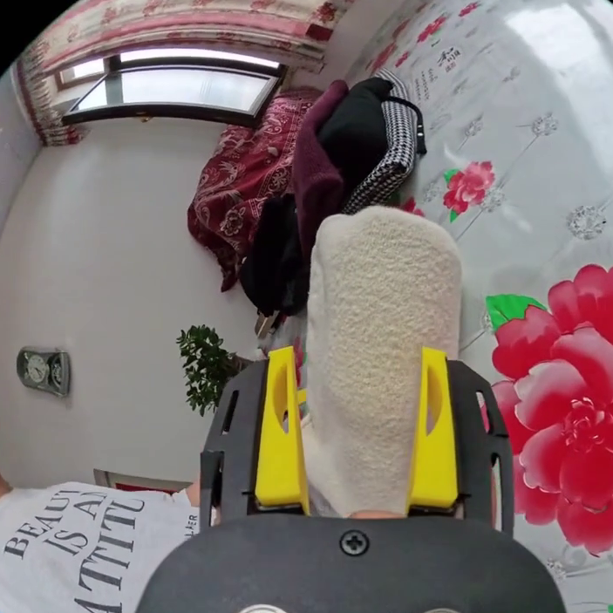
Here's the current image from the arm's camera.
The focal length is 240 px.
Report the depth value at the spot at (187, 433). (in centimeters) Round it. 129
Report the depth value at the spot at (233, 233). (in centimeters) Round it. 120
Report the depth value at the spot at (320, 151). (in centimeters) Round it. 37
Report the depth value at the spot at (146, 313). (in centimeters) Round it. 134
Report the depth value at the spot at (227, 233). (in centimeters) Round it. 121
